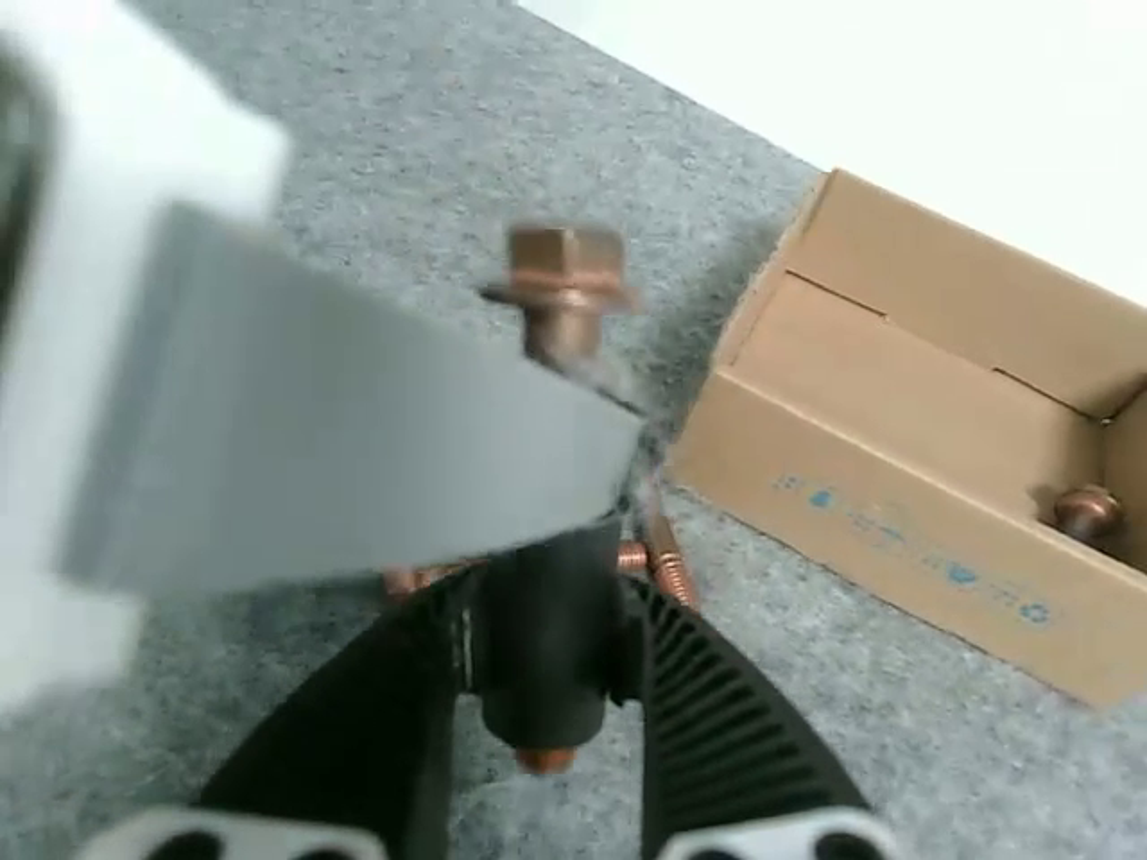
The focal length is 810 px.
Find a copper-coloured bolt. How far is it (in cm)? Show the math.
Position in the image: (1088, 515)
Endpoints: (1073, 489), (1101, 537)
Size in pixels = √((1101 - 1073)² + (537 - 489)²) = 56 px
Physical size ≈ 1.8 cm
Depth = focal length × physical size / size in pixels = 810 × 1.8 / 56 = 26.0 cm
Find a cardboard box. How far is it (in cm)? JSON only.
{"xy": [914, 384], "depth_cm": 33.0}
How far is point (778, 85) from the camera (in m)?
0.440
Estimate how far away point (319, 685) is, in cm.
8.9
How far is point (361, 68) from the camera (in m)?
0.402
